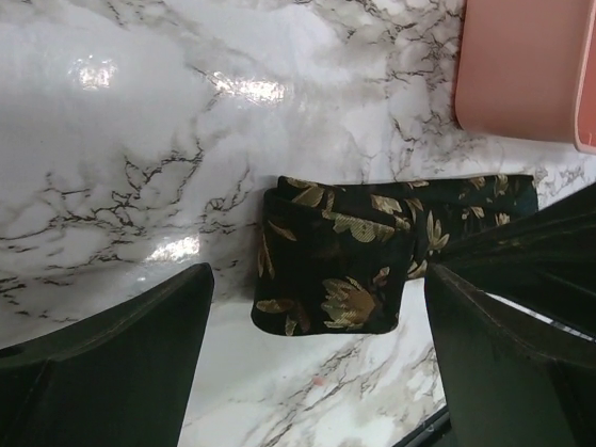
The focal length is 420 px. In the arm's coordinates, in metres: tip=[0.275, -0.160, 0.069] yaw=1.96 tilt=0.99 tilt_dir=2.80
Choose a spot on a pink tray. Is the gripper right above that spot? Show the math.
Pink tray: at (549, 29)
Where the gripper would land: (273, 259)
Gap right in the picture ≈ 0.173 m
Gap up in the picture ≈ 0.108 m
Picture right, in the arm's axes = (cos(yaw), sin(yaw)) = (cos(1.96), sin(1.96)) = (-0.379, 0.925)
Picture up, in the arm's axes = (-sin(yaw), cos(yaw)) = (-0.925, -0.379)
Move = gap right · picture right + gap up · picture up = 0.173 · (-0.379, 0.925) + 0.108 · (-0.925, -0.379) = (-0.165, 0.119) m
Goal = tip + move = (0.275, -0.160) + (-0.165, 0.119) = (0.110, -0.041) m
Distance to move = √((-0.165)² + 0.119²) = 0.203 m
Lined up (within 0.02 m)? 0.203 ≥ 0.02, so no
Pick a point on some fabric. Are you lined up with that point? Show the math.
Fabric: at (341, 248)
Where the gripper would land: (273, 259)
Gap right in the picture ≈ 0.019 m
Gap up in the picture ≈ 0.004 m
Picture right, in the arm's axes = (cos(yaw), sin(yaw)) = (cos(1.96), sin(1.96)) = (-0.379, 0.925)
Picture up, in the arm's axes = (-sin(yaw), cos(yaw)) = (-0.925, -0.379)
Move = gap right · picture right + gap up · picture up = 0.019 · (-0.379, 0.925) + 0.004 · (-0.925, -0.379) = (-0.011, 0.016) m
Goal = tip + move = (0.275, -0.160) + (-0.011, 0.016) = (0.264, -0.144) m
Distance to move = √((-0.011)² + 0.016²) = 0.019 m
Lined up (within 0.02 m)? 0.019 < 0.02, so yes
